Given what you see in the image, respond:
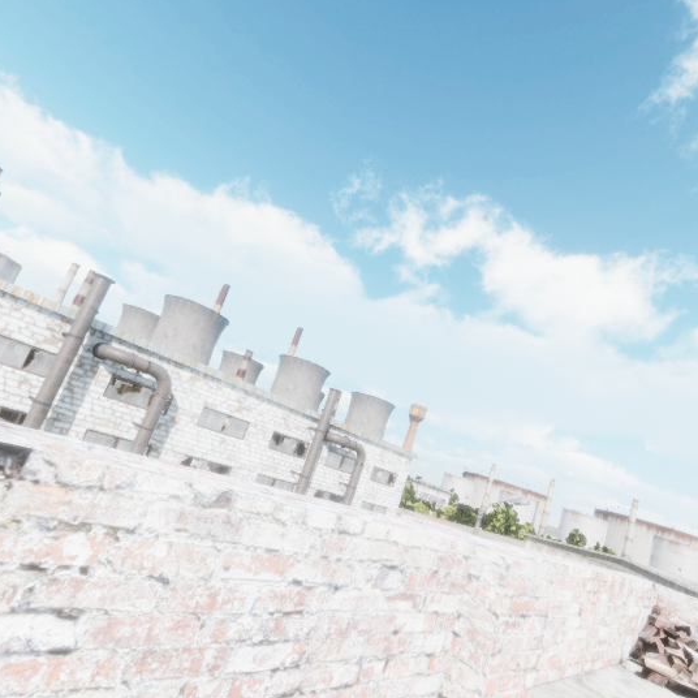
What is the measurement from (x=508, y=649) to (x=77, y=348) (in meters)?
18.6

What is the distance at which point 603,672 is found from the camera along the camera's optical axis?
3.49m

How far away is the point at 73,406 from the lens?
1736 centimetres

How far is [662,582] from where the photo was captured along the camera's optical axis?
105ft

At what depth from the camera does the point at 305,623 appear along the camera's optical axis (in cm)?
140

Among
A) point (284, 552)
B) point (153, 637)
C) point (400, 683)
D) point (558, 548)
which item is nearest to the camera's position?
point (153, 637)

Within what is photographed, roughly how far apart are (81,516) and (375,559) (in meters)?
1.09

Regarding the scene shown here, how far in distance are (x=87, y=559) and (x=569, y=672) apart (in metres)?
3.69

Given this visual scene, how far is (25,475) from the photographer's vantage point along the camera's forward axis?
2.92 feet

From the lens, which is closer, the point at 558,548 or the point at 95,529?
the point at 95,529

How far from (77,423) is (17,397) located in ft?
7.67

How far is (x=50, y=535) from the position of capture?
919 mm

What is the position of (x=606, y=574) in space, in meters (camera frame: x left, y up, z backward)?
(-2.23, -1.98, -3.54)

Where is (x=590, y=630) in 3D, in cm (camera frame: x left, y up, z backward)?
(-199, -234, -334)

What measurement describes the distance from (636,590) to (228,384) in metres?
20.1

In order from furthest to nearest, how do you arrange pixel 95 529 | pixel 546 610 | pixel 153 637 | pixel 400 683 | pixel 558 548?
pixel 558 548
pixel 546 610
pixel 400 683
pixel 153 637
pixel 95 529

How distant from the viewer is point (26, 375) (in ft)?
53.6

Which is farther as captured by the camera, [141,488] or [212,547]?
[212,547]

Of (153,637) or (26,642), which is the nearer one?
(26,642)

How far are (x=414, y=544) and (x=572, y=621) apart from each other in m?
2.24

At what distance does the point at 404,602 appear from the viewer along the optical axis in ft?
5.74

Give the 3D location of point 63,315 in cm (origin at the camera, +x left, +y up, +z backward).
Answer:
(1176, 127, -1713)

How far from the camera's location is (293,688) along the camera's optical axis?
1.37 m
